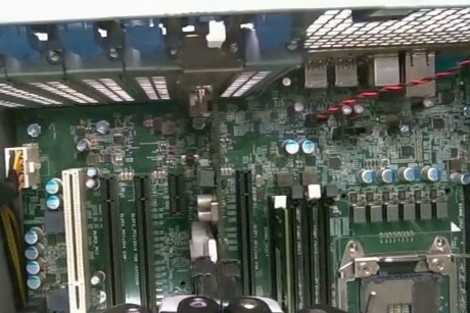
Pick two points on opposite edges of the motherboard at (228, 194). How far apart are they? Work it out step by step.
Real span ≈ 26.7 cm
Edge pixels: (39, 183), (466, 208)
Span in the image = sqrt((466 - 39)^2 + (208 - 183)^2) = 428 px
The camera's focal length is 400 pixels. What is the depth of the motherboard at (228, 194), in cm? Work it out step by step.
Distance = focal length * real span / span in the image = 400 * 26.7 / 428 = 25.0 cm
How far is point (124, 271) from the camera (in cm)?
24.5
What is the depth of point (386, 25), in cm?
17.3
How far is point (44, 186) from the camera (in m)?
0.244
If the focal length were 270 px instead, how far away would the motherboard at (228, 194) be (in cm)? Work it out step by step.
Distance = focal length * real span / span in the image = 270 * 26.7 / 428 = 16.8 cm
